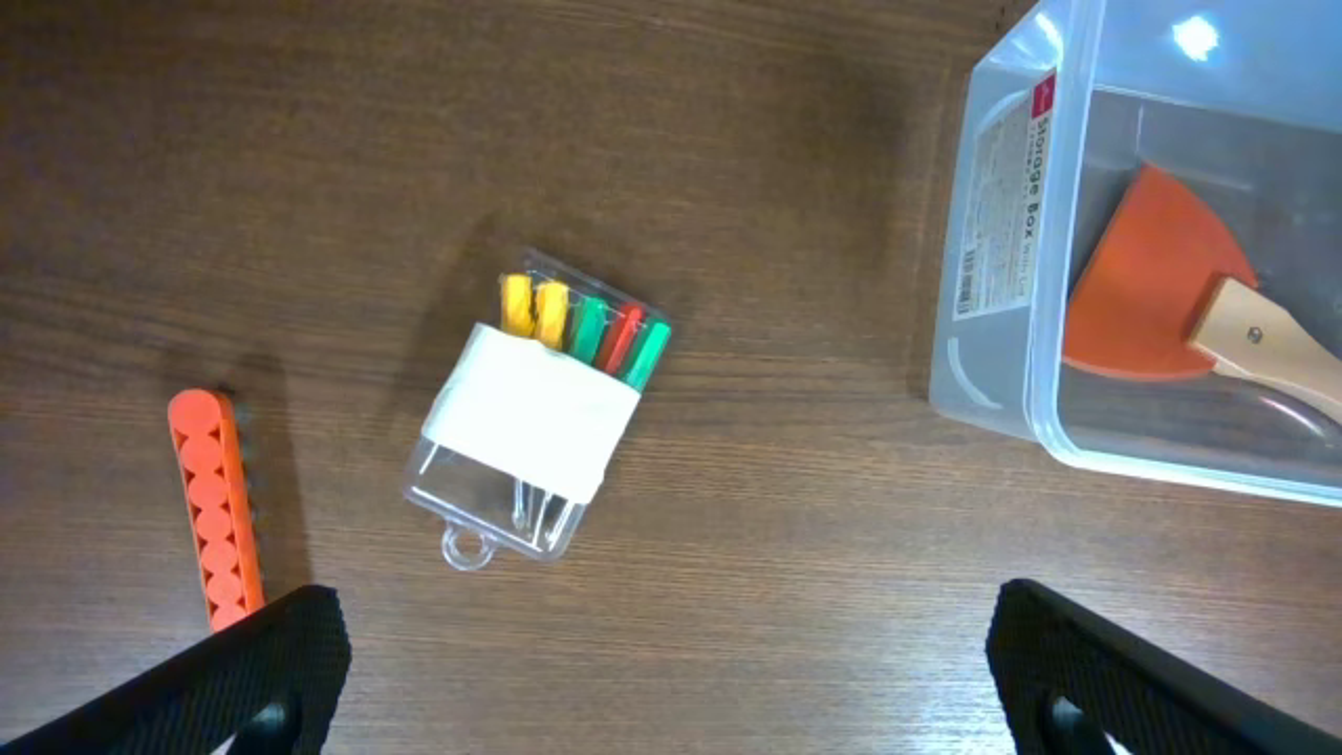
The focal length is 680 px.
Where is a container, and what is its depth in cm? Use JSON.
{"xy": [542, 391], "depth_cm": 26.2}
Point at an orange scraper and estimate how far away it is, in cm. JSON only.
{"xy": [1171, 321], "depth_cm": 30.7}
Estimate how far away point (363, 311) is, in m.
0.285
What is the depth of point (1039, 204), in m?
0.215
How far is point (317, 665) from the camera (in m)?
0.088
